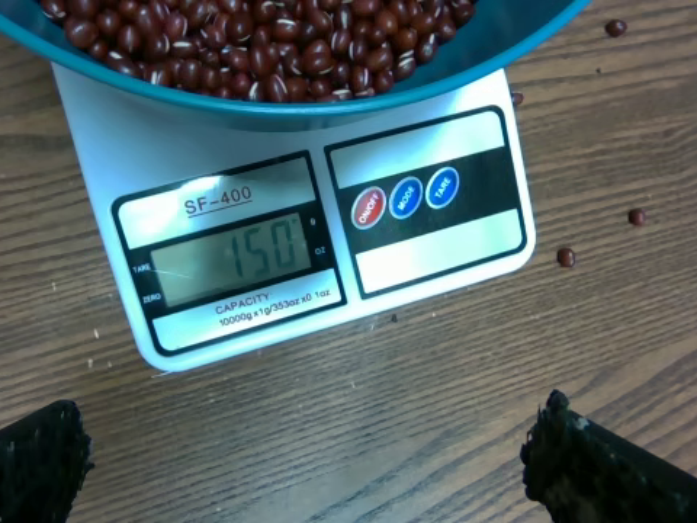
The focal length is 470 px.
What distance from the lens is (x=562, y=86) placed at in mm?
205

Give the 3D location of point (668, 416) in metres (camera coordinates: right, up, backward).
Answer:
(0.139, -0.068, -0.213)

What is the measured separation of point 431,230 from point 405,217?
11mm

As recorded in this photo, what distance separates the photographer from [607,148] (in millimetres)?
209

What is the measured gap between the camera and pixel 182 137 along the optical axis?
152 mm

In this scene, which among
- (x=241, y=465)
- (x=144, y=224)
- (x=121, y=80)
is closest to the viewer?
(x=121, y=80)

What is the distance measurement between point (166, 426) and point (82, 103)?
11.6 centimetres

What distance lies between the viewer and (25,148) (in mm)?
162

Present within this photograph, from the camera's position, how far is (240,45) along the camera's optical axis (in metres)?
0.124

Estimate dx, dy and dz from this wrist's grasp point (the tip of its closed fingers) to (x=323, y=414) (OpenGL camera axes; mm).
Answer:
(-3, -25, -88)

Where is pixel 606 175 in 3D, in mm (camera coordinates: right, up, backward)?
(110, 37, -208)

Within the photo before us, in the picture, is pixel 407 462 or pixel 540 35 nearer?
pixel 540 35

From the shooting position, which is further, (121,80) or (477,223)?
(477,223)

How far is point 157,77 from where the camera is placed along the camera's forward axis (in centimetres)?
11.1

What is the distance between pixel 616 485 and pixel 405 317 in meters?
0.117

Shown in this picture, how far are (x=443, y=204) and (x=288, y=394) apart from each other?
92 millimetres

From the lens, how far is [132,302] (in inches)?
6.06

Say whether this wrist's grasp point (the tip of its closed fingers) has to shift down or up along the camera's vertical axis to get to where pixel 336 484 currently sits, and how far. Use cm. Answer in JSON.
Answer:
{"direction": "down", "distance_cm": 5.3}

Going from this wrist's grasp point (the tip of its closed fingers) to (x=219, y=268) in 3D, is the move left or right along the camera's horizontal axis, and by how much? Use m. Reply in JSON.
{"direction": "left", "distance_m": 0.037}

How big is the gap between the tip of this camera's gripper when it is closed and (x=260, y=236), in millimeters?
82

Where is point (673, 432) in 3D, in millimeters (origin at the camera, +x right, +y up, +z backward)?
(141, -75, -213)

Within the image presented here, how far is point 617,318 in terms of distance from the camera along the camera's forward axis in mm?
208

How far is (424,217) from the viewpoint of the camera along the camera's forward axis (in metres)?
0.173

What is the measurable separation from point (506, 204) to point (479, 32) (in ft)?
0.230

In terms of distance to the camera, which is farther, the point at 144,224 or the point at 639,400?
the point at 639,400

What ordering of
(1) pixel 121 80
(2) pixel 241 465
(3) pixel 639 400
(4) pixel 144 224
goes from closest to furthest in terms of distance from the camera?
(1) pixel 121 80 < (4) pixel 144 224 < (2) pixel 241 465 < (3) pixel 639 400
